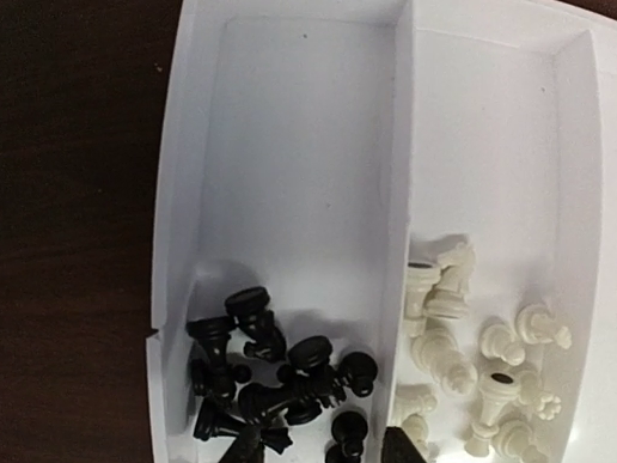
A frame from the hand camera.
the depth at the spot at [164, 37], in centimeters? approximately 16.6 cm
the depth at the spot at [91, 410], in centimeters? approximately 16.6 cm
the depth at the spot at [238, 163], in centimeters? approximately 16.1 cm
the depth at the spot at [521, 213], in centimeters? approximately 15.8 cm
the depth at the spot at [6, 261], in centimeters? approximately 16.8 cm
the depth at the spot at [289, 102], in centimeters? approximately 16.1 cm
